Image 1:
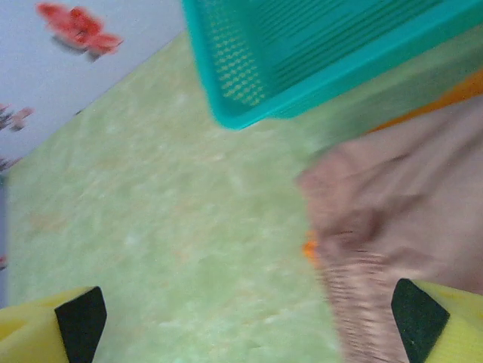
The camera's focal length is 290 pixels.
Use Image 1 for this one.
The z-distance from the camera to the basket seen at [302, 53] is 36 centimeters.
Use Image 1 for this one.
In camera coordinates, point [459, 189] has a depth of 18 centimeters.
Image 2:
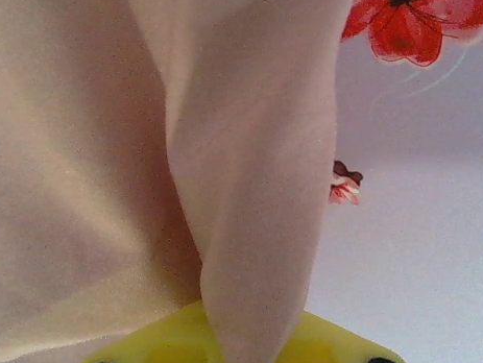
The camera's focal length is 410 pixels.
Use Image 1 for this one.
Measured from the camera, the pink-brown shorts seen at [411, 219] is 19 centimeters away.
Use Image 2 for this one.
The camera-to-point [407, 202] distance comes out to 28 centimeters.
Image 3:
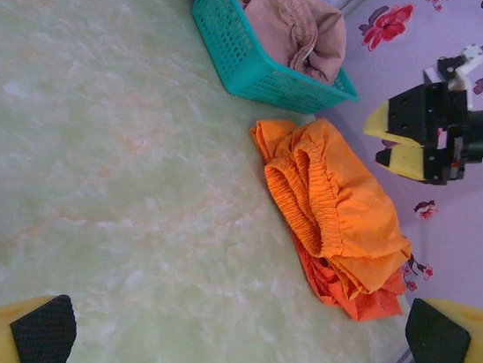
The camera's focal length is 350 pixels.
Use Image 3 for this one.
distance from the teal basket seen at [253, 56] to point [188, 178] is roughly 22 centimeters
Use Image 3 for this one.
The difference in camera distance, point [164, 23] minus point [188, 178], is 13 centimeters.
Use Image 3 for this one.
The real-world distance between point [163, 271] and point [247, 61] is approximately 34 centimeters.
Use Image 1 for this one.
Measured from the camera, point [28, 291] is 65 centimeters away.
